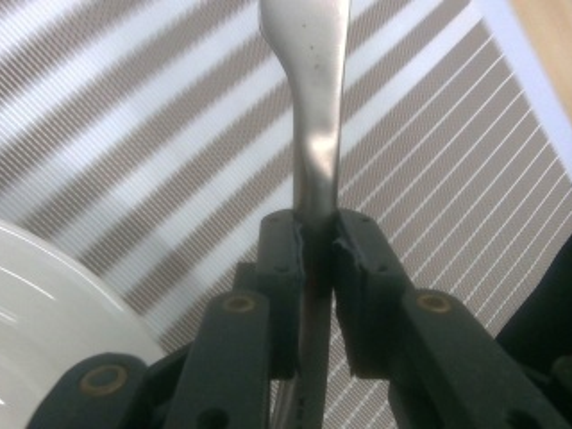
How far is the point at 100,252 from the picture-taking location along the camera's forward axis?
0.15 m

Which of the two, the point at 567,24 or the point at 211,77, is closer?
the point at 211,77

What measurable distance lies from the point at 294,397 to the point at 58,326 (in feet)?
0.26

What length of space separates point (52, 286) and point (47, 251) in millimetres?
12

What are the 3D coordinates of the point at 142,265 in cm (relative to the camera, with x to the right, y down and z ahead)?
(-5.9, 2.1, 15.7)

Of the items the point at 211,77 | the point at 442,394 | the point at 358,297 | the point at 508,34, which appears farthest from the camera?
the point at 508,34

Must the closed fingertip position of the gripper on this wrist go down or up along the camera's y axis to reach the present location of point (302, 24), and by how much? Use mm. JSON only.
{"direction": "up", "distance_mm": 52}

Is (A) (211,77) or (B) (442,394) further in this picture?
(A) (211,77)

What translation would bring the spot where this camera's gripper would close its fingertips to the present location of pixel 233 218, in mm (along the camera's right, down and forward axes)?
(-30, -7, 59)

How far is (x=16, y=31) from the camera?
13.7 cm

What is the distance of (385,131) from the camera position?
20.1 centimetres

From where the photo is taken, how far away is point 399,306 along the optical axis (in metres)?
0.07

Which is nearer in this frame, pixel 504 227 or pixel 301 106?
pixel 301 106

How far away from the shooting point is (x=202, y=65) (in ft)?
0.54

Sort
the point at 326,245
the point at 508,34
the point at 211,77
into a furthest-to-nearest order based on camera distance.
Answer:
the point at 508,34, the point at 211,77, the point at 326,245

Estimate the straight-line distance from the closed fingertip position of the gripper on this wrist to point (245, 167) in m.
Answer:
0.07

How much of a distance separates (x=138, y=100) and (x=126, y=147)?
0.064 ft

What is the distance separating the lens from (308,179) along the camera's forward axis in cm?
9.5

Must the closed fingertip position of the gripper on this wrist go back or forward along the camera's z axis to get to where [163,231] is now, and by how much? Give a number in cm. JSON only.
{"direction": "forward", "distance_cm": 4.7}

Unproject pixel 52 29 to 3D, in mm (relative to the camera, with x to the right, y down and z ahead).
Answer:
(-86, -69, 141)

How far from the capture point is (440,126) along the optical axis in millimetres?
216

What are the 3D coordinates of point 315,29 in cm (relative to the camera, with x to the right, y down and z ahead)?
(0.7, -4.3, 8.9)

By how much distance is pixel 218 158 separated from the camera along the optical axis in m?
0.17

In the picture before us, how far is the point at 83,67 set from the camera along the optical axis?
14.6cm

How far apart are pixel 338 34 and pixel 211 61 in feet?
0.29

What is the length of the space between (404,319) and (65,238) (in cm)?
13.0

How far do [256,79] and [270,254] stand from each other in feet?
0.38
